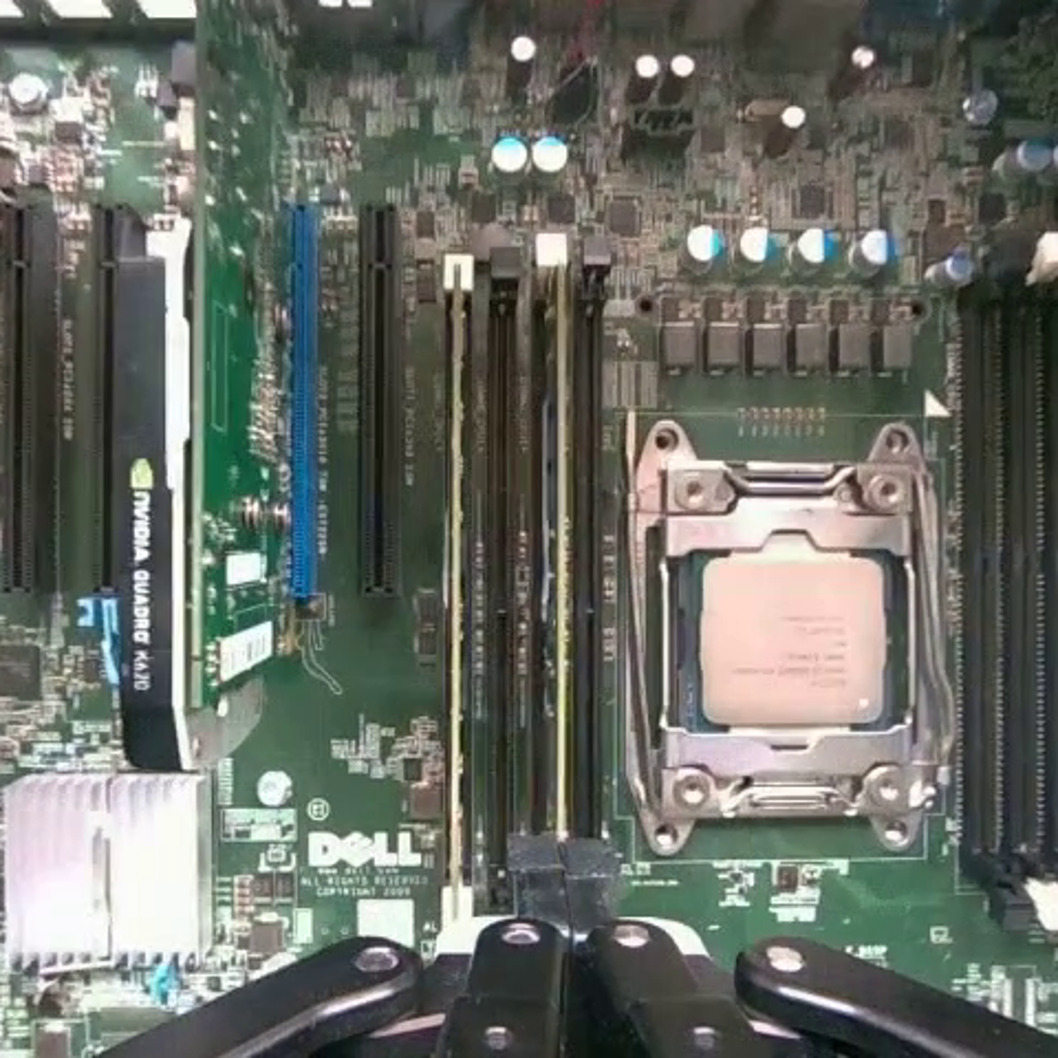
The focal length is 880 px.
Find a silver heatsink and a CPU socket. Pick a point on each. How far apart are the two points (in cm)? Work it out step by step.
Silver heatsink: at (106, 858), depth ≈ 19.5 cm
CPU socket: at (787, 695), depth ≈ 20.3 cm
Difference in the image plane ≈ 16.0 cm
Depth difference = 20.3 - 19.5 = 0.8 cm
Total distance = sqrt(difference in the image plane^2 + depth difference^2) = sqrt(16.0^2 + 0.8^2) = 16.0 cm
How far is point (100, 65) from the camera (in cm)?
20.7
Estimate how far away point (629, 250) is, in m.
0.21
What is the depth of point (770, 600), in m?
0.20
